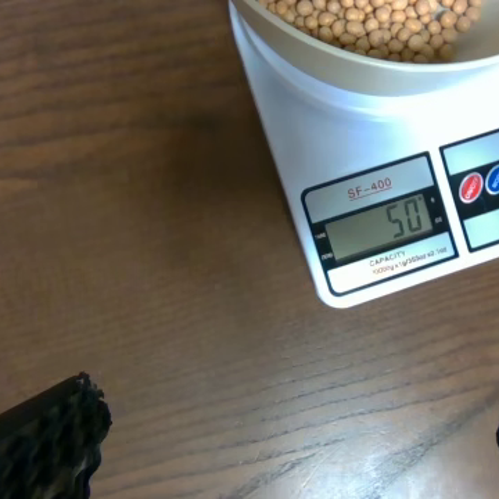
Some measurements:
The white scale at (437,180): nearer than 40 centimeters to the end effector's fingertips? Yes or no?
Yes.
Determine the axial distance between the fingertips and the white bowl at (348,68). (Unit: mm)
93
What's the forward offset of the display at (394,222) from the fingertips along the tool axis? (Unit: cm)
13.6
